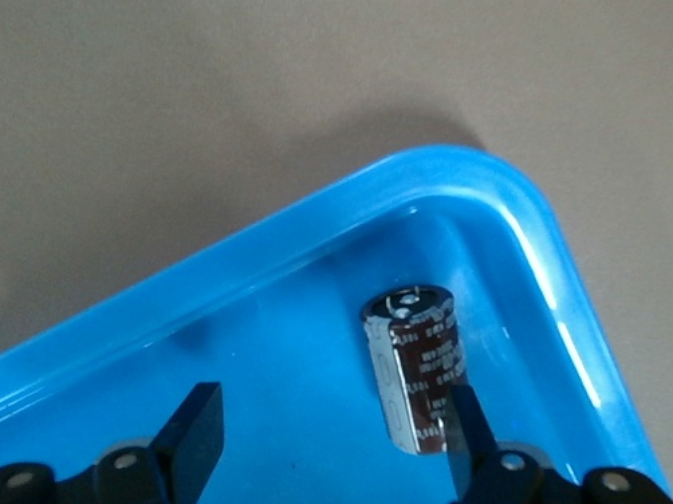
[request] The dark brown cylindrical capacitor is where the blue tray at 256,315 has to end up. Which way does it move, left or right?
[reply] Right.
[request] Along the gripper's pointing axis, does a displacement of 0.7 cm leave the fingertips short of the plane level with the blue tray at 256,315? Write 1 for yes and 0 for no.
[reply] 1
[request] In this image, which way should the gripper move vertically to get closer to the blue tray at 256,315? Answer up or down.
[reply] Up.
